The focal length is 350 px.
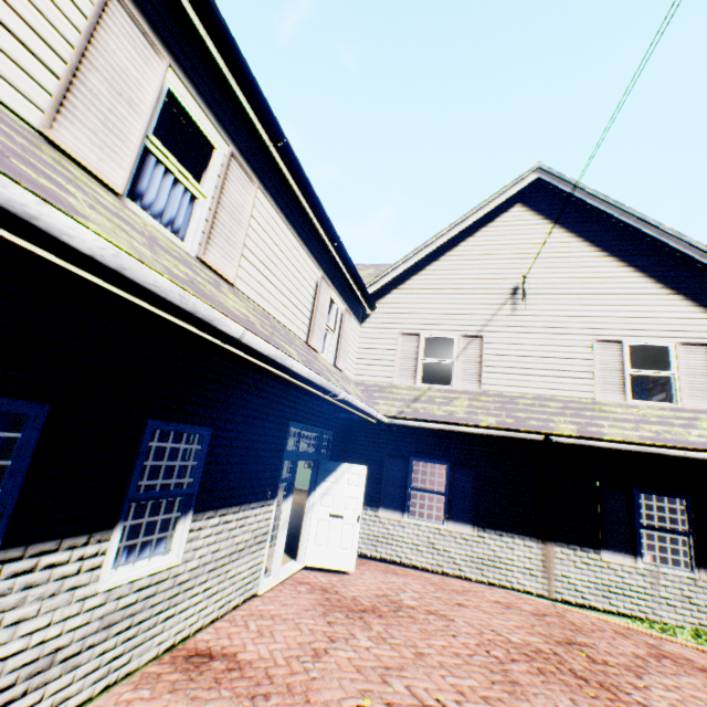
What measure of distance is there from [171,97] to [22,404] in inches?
138

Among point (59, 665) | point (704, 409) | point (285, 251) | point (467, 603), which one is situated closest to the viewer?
point (59, 665)

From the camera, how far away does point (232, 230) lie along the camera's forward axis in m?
4.69

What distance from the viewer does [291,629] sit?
5.12 m

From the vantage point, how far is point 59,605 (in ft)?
9.79

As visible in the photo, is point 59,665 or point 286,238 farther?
point 286,238

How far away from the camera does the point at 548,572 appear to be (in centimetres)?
795

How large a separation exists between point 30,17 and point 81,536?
411 cm

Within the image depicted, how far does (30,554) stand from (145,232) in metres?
2.70

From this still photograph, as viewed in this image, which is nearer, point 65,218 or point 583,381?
point 65,218

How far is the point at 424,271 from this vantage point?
35.9ft

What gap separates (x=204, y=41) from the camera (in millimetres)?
4016

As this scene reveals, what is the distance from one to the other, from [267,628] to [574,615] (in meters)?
6.06

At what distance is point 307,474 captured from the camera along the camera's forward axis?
20.3m

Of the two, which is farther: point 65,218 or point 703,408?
point 703,408

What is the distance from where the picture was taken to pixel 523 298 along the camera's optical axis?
31.7ft

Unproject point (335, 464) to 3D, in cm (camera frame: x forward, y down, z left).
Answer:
(823, 259, 42)

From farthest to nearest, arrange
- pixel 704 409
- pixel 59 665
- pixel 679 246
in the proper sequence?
1. pixel 679 246
2. pixel 704 409
3. pixel 59 665

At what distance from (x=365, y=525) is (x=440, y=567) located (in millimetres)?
2049

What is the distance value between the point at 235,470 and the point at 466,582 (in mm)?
6409

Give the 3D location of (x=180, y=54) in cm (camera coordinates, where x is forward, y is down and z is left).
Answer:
(389, -329, 190)

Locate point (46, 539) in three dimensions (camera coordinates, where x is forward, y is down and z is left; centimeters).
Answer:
(287, 151, 249)

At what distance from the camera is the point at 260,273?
5.59 m
